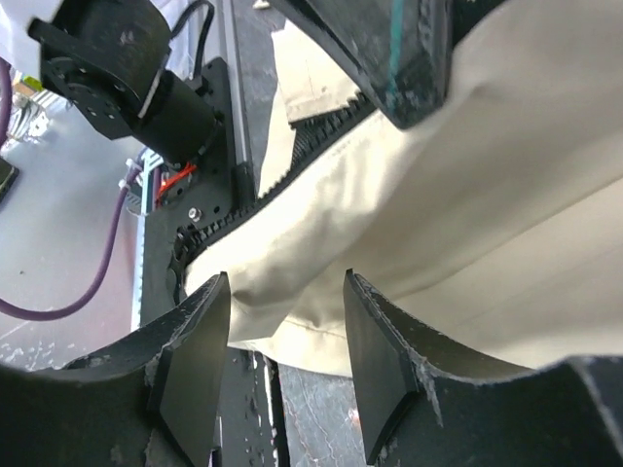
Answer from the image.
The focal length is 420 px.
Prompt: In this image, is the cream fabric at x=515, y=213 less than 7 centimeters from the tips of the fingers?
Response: No.

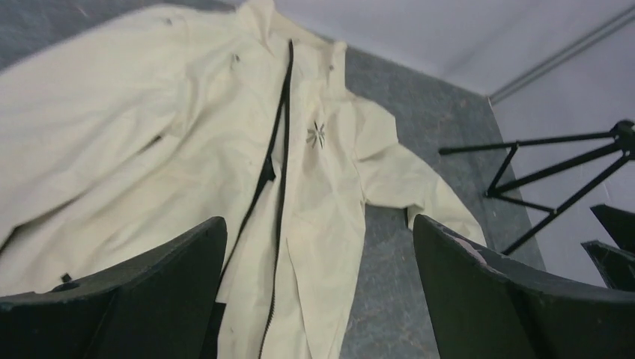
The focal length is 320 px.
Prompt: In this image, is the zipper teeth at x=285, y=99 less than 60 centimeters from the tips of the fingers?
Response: Yes.

